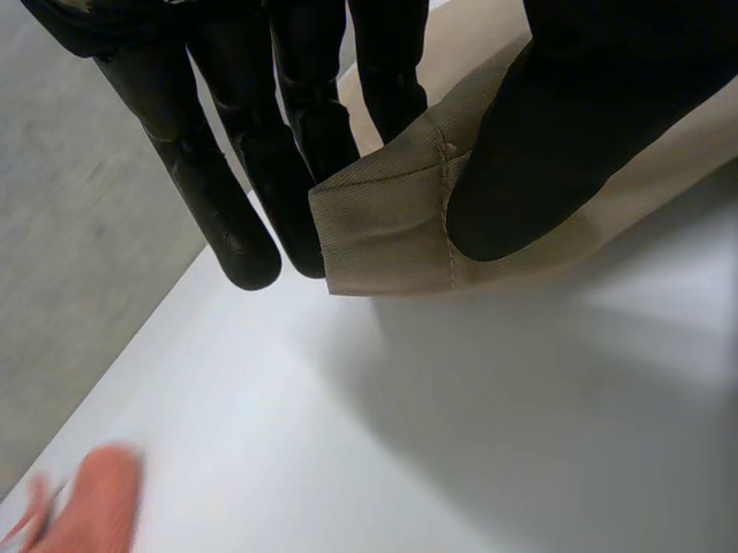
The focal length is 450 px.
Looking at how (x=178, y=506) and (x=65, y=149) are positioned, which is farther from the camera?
(x=65, y=149)

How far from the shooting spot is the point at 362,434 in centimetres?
17.4

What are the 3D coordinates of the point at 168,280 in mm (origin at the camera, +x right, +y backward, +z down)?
(-245, -550, 0)

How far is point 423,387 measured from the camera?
0.170m

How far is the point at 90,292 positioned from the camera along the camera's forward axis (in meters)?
0.509

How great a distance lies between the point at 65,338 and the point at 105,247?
4.38 inches

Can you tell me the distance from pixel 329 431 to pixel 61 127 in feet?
1.559

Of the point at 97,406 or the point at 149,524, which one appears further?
the point at 97,406

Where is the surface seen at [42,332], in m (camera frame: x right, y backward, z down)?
(-0.359, -0.491, 0.057)

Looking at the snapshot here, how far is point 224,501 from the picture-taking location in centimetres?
20.6

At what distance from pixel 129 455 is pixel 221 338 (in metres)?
0.093

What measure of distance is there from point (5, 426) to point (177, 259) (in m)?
0.253

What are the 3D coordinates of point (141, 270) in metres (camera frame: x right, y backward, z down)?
(-0.271, -0.533, -0.012)

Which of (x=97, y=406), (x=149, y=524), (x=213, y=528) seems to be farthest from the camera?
(x=97, y=406)

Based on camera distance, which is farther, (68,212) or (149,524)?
(68,212)

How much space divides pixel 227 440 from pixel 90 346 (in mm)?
375

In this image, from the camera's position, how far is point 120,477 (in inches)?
10.39

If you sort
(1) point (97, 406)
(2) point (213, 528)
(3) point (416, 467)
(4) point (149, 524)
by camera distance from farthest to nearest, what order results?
(1) point (97, 406) > (4) point (149, 524) > (2) point (213, 528) > (3) point (416, 467)

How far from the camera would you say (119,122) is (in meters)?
0.498

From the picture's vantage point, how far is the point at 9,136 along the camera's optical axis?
45.2 centimetres

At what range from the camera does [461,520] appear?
5.16 inches

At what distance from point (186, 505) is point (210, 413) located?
55 mm

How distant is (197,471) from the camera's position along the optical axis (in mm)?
238
